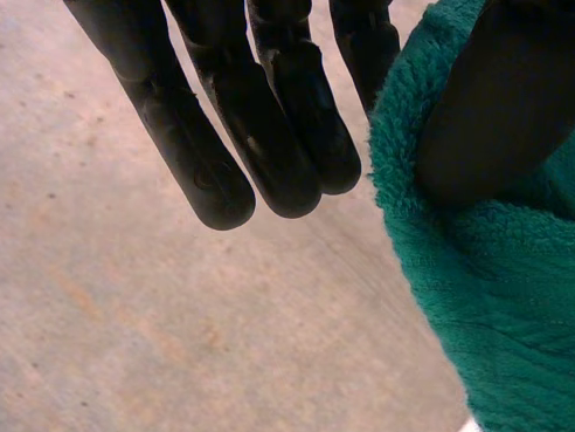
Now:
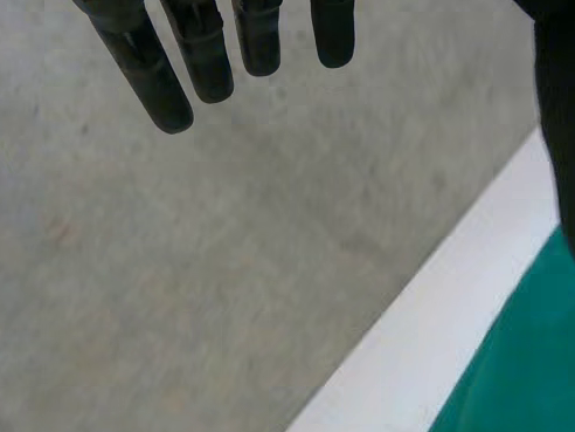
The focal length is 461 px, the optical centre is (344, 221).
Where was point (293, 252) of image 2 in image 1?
[398, 349]
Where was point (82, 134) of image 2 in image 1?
[227, 254]
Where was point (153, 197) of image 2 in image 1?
[282, 305]
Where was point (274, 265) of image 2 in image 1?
[381, 361]
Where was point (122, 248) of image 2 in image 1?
[258, 349]
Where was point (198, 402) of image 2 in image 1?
out of view
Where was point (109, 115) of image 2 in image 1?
[247, 237]
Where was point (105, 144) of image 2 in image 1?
[244, 262]
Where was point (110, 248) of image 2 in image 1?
[249, 350]
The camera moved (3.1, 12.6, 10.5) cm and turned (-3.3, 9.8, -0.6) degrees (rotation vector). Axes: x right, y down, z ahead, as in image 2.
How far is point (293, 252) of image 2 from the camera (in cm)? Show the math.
Match in image 1: (398, 349)
Lens distortion: small
Without the rotation = (398, 349) rotated by (3.3, -9.8, 0.6) degrees = (317, 320)
Parallax in y = 320 − 252 = 68 px
Pixels from centre = 320 − 221 = 99 px
Depth = (focal length × move down − pixels from centre × move ahead) ÷ parallax = (461 × 12.6 − 99 × 10.5) ÷ 68 = (5808.6 − 1039.5) ÷ 68 = 4769.1 ÷ 68 = 70.1 cm
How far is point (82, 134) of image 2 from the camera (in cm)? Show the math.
Match in image 1: (227, 254)
Lens distortion: small
Without the rotation = (227, 254) rotated by (3.3, -9.8, 0.6) degrees = (139, 227)
Parallax in y = 227 − 134 = 93 px
Pixels from centre = 227 − 221 = 6 px
Depth = (focal length × move down − pixels from centre × move ahead) ÷ parallax = (461 × 12.6 − 6 × 10.5) ÷ 93 = (5808.6 − 63) ÷ 93 = 5745.6 ÷ 93 = 61.8 cm
